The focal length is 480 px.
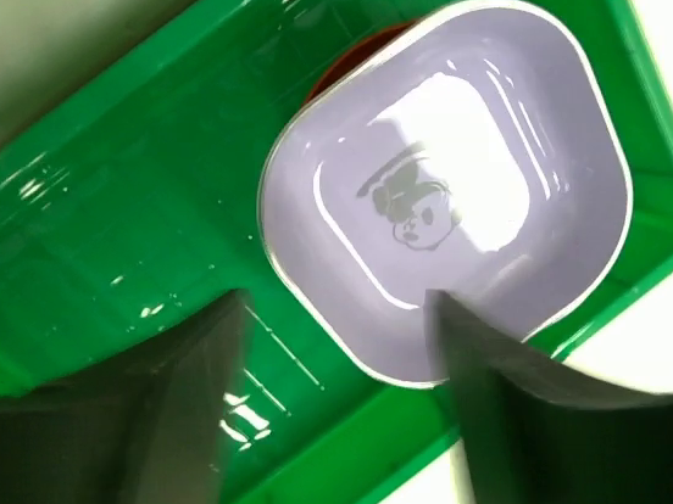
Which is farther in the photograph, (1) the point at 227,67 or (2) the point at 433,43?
(1) the point at 227,67

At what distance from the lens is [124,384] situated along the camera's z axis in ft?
0.255

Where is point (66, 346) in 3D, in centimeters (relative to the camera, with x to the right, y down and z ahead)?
(-14.9, 5.2, 26.8)

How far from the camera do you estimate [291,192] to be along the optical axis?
0.763 feet

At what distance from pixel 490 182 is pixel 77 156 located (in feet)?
0.698

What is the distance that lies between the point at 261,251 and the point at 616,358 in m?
0.277

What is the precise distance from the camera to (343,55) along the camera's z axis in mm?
233

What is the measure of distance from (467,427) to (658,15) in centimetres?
31.6

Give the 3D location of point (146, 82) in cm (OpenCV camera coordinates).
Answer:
(-7.4, -6.7, 18.8)

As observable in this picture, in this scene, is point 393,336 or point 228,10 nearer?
point 228,10

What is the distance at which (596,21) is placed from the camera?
0.222 metres

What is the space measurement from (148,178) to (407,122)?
0.137 meters

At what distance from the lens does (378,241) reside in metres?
0.254

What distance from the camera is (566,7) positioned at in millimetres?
230

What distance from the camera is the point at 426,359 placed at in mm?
245

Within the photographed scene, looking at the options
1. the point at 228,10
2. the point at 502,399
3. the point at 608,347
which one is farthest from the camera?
the point at 608,347

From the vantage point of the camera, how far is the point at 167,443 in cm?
8.4

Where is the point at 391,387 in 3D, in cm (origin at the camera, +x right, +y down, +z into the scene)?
(3.6, 8.7, 30.6)

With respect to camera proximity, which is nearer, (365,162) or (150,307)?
(365,162)

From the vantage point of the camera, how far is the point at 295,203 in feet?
0.768

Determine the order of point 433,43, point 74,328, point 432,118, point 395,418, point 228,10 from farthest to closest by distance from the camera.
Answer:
point 395,418
point 74,328
point 432,118
point 433,43
point 228,10

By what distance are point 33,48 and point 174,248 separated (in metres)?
0.115

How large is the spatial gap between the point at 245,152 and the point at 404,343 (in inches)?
5.19
